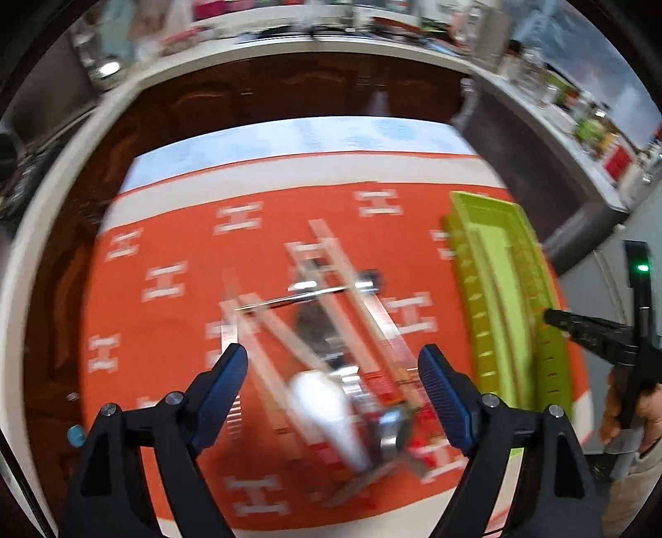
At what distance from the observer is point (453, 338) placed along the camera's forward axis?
240 millimetres

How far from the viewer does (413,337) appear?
9.39 inches

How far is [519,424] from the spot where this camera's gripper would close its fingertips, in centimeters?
9.8

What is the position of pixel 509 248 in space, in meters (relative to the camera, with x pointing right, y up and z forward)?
(0.250, 0.046, 0.288)

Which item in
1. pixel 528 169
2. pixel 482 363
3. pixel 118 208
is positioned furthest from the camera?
pixel 528 169

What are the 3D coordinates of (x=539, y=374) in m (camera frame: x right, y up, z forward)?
(0.253, -0.113, 0.213)

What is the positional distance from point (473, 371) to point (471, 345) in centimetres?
2.8

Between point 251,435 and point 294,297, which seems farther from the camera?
point 294,297

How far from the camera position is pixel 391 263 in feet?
0.900

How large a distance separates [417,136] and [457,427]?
1.616ft

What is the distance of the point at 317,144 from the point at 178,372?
1.232ft

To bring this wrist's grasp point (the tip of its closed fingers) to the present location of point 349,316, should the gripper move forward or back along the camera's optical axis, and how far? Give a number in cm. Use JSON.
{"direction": "forward", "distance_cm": 11.2}

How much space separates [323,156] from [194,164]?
0.210m

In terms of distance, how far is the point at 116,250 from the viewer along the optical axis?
25.9cm

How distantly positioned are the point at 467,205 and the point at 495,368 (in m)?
0.208

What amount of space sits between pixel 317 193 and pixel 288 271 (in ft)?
0.388

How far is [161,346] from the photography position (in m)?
0.215

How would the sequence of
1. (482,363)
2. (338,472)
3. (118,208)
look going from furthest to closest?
(118,208)
(482,363)
(338,472)

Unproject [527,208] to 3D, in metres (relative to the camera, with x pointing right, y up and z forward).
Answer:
(0.584, 0.215, 0.563)

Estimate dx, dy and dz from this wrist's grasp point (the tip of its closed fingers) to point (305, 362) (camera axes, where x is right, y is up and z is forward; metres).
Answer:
(-0.021, -0.039, 0.090)

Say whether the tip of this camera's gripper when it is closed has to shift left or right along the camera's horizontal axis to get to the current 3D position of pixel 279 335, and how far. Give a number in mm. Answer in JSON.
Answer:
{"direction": "left", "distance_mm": 46}

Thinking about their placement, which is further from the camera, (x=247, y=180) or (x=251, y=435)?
(x=247, y=180)

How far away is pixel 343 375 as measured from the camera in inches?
8.24

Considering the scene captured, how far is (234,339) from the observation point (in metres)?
0.226

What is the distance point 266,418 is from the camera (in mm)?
197

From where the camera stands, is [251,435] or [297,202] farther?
[297,202]

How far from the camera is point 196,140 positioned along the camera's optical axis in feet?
1.231
